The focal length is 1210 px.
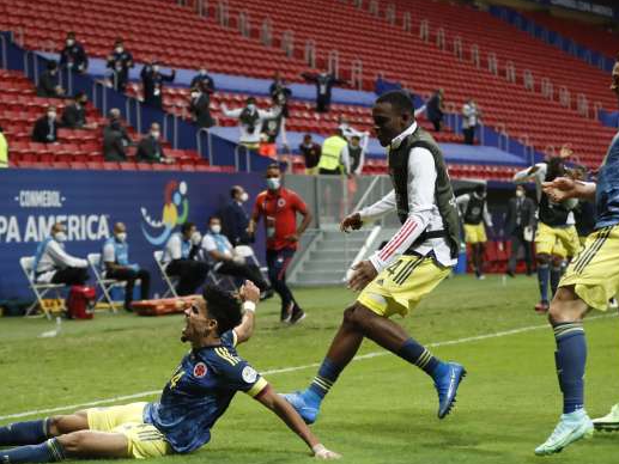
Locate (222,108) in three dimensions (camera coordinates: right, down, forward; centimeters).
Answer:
(-214, -303, 2955)

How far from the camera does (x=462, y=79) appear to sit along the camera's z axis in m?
44.2

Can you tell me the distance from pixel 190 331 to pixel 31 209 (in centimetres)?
1390

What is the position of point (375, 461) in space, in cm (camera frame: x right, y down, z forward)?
(36, 126, 666)

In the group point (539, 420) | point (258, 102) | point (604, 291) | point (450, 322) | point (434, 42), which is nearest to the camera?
point (604, 291)

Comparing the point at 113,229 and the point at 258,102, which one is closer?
the point at 113,229

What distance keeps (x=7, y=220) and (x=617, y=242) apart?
1457 cm

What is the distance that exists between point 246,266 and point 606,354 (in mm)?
9377

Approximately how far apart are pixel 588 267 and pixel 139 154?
1792 centimetres

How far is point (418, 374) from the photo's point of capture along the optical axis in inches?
423

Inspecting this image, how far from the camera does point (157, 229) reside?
73.6ft

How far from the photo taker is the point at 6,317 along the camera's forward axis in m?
19.0

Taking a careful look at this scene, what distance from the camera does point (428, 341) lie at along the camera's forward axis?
1385 centimetres

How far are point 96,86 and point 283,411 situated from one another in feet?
69.2

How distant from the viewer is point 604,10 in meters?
59.8

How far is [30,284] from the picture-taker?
19.3 metres

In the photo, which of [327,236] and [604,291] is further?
[327,236]

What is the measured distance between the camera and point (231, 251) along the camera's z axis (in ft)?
70.9

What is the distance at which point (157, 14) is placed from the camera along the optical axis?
3492 cm

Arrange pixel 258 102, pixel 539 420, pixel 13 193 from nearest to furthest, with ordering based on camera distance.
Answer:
pixel 539 420
pixel 13 193
pixel 258 102

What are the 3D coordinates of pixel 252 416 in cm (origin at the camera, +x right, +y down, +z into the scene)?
(-41, 131, 857)

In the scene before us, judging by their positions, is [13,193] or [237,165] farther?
[237,165]

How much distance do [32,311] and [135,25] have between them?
15.3 meters
